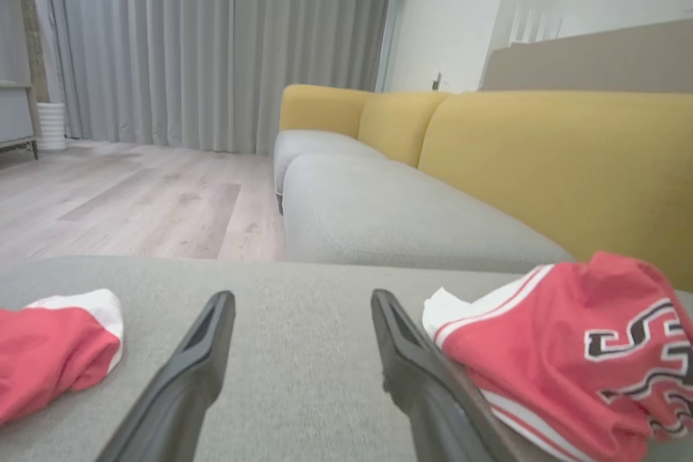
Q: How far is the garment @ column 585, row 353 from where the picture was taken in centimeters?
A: 20.4 centimeters
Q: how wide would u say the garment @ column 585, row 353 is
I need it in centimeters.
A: 13.3 centimeters
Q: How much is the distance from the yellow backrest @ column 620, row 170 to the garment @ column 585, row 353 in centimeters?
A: 72.2 centimeters
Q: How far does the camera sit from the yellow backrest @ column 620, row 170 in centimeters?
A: 68.2 centimeters
